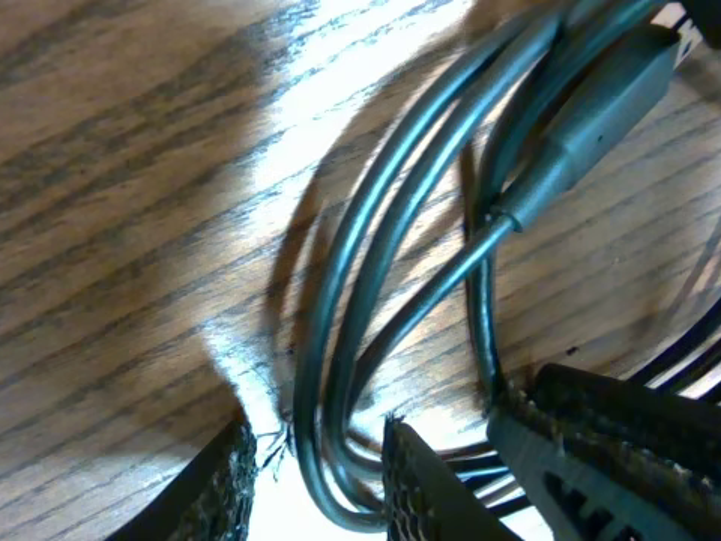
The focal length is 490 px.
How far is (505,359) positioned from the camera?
11.4 cm

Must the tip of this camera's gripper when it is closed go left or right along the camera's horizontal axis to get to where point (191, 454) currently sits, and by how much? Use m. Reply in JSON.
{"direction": "left", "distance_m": 0.024}

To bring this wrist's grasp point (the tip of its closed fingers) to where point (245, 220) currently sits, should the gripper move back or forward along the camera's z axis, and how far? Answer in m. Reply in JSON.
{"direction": "back", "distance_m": 0.019}

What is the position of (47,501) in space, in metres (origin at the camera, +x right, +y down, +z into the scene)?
(-0.057, 0.042, 0.084)

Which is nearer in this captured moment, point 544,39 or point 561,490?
point 544,39

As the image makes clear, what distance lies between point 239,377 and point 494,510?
9.2cm

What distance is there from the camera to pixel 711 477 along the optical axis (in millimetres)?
91

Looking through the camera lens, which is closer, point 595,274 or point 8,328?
point 8,328

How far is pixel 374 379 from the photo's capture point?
10.1 centimetres

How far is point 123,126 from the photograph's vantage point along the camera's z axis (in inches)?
2.50

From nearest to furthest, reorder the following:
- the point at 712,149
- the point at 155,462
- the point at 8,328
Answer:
the point at 8,328 < the point at 155,462 < the point at 712,149

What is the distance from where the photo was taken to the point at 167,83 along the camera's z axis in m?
0.063

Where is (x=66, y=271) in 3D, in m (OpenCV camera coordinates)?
(-0.043, 0.000, 0.068)

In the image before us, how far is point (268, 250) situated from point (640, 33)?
0.068 m

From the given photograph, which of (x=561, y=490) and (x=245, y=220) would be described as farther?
(x=561, y=490)

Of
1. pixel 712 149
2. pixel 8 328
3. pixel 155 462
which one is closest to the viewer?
pixel 8 328

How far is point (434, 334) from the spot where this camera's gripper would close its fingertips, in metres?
0.032

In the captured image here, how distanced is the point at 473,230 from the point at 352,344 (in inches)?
1.19

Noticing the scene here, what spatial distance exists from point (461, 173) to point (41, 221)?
2.62 inches

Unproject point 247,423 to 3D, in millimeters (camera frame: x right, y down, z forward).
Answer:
(-21, 29, 90)

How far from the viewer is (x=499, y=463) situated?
0.129m

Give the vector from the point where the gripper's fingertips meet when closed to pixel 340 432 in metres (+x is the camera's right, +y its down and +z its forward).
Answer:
(0.004, -0.001, 0.004)

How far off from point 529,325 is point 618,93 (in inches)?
2.03

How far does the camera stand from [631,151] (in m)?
0.100

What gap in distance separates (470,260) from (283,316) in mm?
34

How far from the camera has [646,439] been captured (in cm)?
9.9

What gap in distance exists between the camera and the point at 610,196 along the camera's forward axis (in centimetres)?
10.4
